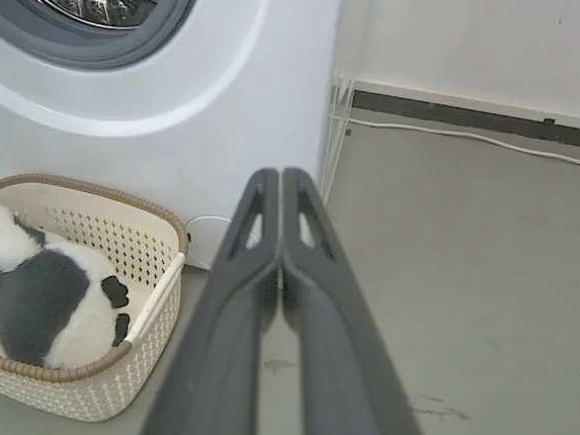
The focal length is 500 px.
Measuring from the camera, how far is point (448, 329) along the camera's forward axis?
70.9 cm

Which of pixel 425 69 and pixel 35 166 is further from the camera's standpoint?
pixel 425 69

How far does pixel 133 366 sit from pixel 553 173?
2.720ft

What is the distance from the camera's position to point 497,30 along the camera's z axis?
0.890 meters

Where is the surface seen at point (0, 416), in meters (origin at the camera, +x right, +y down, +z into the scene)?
(-0.329, 0.225, 0.574)

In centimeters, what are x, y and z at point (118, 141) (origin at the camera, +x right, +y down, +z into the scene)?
(-20.2, -9.1, 57.2)

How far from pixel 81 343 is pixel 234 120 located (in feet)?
0.969

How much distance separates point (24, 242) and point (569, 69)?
94.9 cm

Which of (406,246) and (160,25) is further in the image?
(406,246)

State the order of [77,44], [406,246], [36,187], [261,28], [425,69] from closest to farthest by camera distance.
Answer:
1. [261,28]
2. [77,44]
3. [36,187]
4. [406,246]
5. [425,69]

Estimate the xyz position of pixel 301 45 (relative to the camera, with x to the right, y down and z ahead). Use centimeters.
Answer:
(1.0, -15.6, 43.2)

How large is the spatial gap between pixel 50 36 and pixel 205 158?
0.750 feet

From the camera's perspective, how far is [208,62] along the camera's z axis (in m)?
0.488

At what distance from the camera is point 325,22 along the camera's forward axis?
41.4cm

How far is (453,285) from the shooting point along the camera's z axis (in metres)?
0.759

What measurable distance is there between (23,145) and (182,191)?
0.732 feet

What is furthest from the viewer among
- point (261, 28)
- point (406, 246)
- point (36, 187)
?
point (406, 246)

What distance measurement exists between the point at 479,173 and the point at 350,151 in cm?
24.4

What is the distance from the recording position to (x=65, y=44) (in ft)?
1.735

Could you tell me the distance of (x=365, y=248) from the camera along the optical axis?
2.627 ft

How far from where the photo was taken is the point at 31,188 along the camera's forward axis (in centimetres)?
63.8

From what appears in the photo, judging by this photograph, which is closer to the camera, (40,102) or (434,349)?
(40,102)

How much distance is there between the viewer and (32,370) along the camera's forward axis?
0.467m
